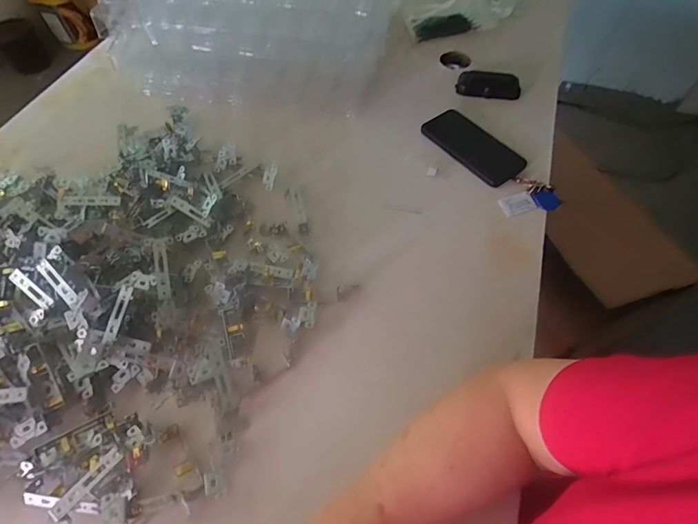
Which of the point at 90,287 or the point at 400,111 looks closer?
the point at 90,287

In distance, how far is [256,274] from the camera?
49.8cm

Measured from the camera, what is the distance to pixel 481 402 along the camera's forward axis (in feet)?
1.169

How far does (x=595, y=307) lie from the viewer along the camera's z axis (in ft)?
2.741

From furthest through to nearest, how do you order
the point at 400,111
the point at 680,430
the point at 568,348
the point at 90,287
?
the point at 568,348, the point at 400,111, the point at 90,287, the point at 680,430

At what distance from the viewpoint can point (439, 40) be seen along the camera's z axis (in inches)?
32.79

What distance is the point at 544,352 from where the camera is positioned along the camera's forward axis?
0.941 meters

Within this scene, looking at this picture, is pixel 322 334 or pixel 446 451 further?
pixel 322 334

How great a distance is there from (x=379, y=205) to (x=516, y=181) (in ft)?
0.705

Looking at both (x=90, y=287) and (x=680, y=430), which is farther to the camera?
(x=90, y=287)

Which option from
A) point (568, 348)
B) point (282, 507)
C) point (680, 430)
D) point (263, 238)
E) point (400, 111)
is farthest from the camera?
point (568, 348)

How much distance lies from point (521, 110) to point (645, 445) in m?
0.603

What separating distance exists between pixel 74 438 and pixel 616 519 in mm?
458

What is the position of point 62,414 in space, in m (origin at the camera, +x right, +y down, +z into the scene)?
(-0.303, 0.161, 0.417)

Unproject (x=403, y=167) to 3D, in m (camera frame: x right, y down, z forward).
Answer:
(0.085, -0.145, 0.609)

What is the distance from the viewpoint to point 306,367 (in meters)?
0.452

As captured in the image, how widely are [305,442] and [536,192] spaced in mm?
463

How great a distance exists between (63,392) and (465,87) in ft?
2.429

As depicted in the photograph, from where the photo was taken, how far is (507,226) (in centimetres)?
54.9

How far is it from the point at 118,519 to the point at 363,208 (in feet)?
1.444

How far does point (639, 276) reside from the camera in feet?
3.982

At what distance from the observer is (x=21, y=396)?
39.5cm

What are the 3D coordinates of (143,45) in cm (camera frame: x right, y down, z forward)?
(-33.6, -35.2, 64.3)
